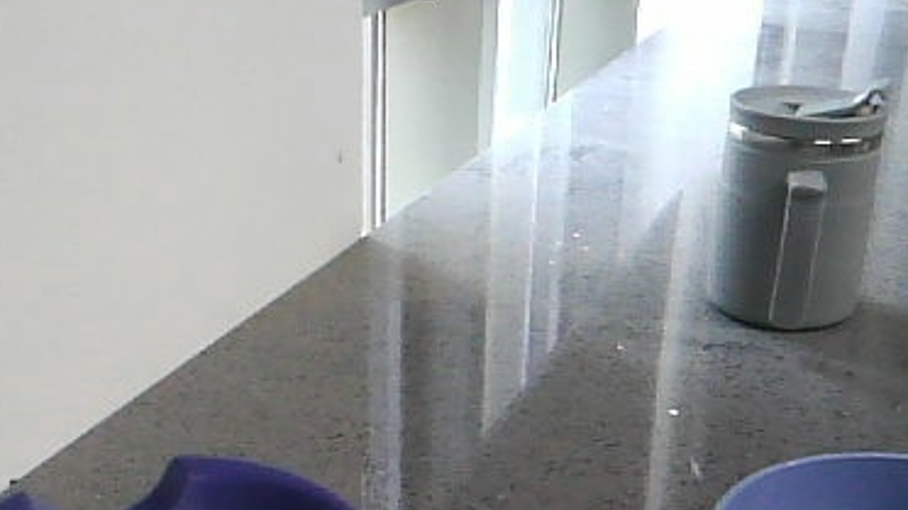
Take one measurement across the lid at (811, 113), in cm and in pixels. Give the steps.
Actual span ≈ 8.3 cm
Edge pixels: (731, 113), (884, 113)
Span in pixels = 884 − 731 = 153 px
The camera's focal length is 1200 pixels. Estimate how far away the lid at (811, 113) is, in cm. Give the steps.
Depth = focal length × actual span ÷ span in pixels = 1200 × 8.3 ÷ 153 = 65.1 cm
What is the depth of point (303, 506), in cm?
17.6
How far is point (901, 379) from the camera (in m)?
0.637
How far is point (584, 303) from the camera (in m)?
0.726
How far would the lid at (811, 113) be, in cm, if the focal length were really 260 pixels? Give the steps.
Depth = focal length × actual span ÷ span in pixels = 260 × 8.3 ÷ 153 = 14.1 cm
